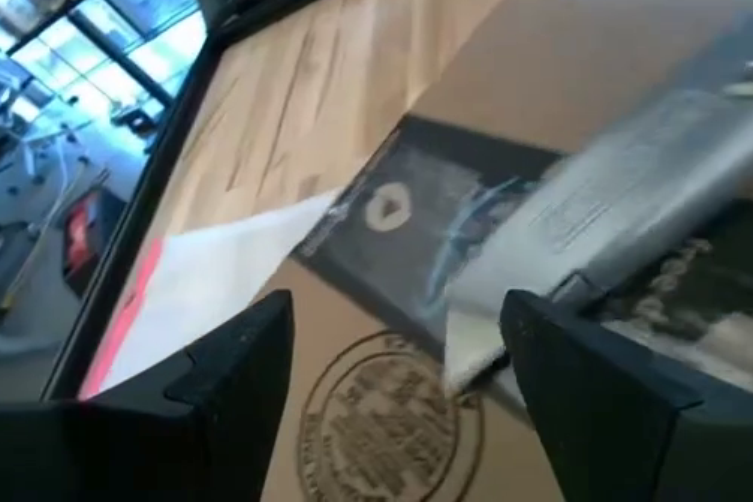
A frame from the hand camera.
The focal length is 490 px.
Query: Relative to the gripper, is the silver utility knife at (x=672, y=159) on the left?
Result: no
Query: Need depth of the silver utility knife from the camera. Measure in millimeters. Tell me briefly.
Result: That's 114 millimetres.
